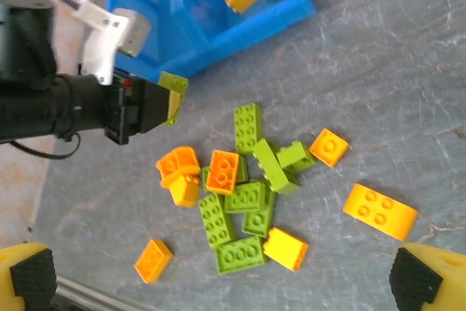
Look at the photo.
1. moving the gripper 7 inches forward: do the fingertips end up past the green two-by-four brick near 243,254? Answer yes or no.
No
2. Does steering the gripper right carry it away from the green two-by-four brick near 243,254? Answer yes or no.
No
3. If the orange brick near 223,165 marks the destination, how far should the green two-by-four brick near 243,254 travel left/right, up/down and forward/back as the camera sees it? Round it.
Left by 1 inch; up by 4 inches; forward by 1 inch
